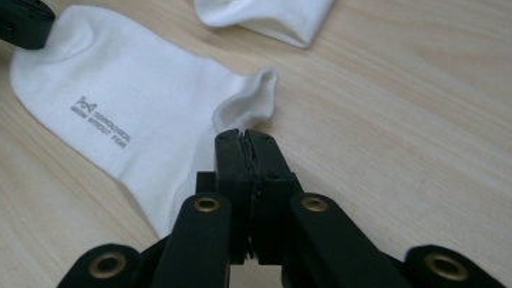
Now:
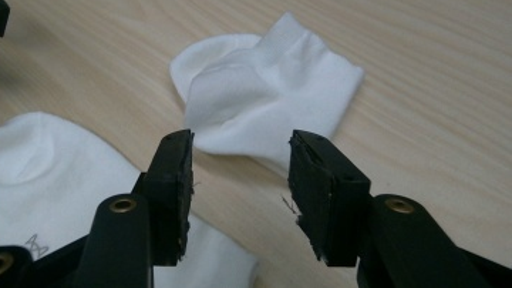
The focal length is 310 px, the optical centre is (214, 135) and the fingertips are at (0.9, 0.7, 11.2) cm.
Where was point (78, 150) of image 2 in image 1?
[114, 27]
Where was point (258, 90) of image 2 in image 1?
out of view
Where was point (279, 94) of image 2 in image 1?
out of view
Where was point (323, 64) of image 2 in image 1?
out of view
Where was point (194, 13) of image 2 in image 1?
out of view
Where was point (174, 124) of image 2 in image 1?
[185, 17]
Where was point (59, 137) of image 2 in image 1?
[95, 20]
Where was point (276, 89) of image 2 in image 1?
out of view
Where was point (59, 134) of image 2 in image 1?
[94, 18]
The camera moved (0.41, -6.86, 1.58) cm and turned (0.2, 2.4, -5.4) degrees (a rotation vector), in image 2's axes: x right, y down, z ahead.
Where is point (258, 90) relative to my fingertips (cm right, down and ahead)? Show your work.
Match in image 1: out of view, so can't triangulate
Depth ≈ 16.4 cm
Right of the camera = (x - centre x) * depth / focal length = (258 - 214) * 16.4 / 310 = 2.3 cm
Down from the camera = (y - centre y) * depth / focal length = (90 - 135) * 16.4 / 310 = -2.4 cm
From the fingertips = (right, down, depth) - fingertips = (2.3, -2.4, 16.4) - (0.9, 0.7, 11.2) = (1.4, -3.1, 5.2) cm
If I closed now, would that point be between the fingertips? no
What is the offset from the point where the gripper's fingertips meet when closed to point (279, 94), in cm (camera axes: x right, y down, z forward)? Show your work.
Match in image 1: out of view, so can't triangulate
Depth ≈ 16.8 cm
Right of the camera = (x - centre x) * depth / focal length = (279 - 214) * 16.8 / 310 = 3.5 cm
Down from the camera = (y - centre y) * depth / focal length = (94 - 135) * 16.8 / 310 = -2.2 cm
From the fingertips = (right, down, depth) - fingertips = (3.5, -2.2, 16.8) - (0.9, 0.7, 11.2) = (2.6, -2.9, 5.6) cm
If I closed now, would that point be between the fingertips? no
